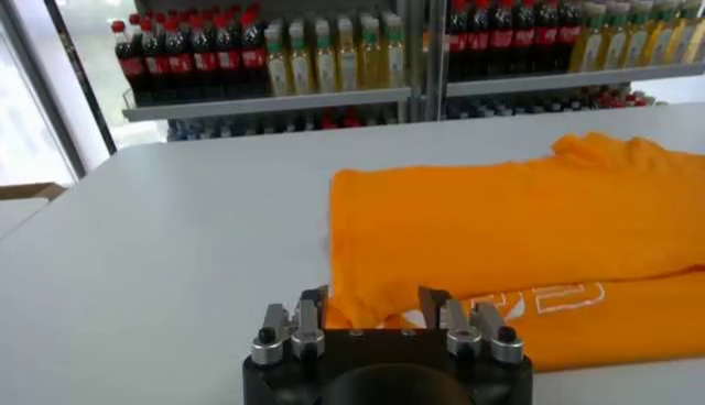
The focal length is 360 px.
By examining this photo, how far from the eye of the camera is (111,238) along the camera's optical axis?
0.41 metres

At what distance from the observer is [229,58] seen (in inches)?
41.97

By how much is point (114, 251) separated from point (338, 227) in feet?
0.80

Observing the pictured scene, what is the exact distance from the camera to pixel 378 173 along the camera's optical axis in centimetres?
49.8

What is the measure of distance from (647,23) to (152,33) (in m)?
1.49

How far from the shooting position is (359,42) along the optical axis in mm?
1108

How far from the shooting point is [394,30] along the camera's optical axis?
1.07 metres

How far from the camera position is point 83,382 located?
261 mm

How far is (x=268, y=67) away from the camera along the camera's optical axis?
43.00 inches

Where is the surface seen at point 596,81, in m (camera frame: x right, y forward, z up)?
(0.791, 1.167, 0.410)

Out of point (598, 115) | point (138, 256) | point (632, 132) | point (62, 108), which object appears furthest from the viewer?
point (62, 108)

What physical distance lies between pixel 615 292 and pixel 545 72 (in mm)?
1081

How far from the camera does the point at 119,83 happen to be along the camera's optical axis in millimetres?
1653

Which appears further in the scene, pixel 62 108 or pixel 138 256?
pixel 62 108

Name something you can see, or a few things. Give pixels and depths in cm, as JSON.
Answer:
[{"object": "orange T-shirt", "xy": [518, 231], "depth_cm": 37.7}]

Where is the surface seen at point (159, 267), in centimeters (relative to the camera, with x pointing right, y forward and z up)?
(-19.4, 36.3, -6.0)

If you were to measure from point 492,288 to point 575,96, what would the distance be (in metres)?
1.39

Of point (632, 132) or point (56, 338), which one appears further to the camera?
point (632, 132)
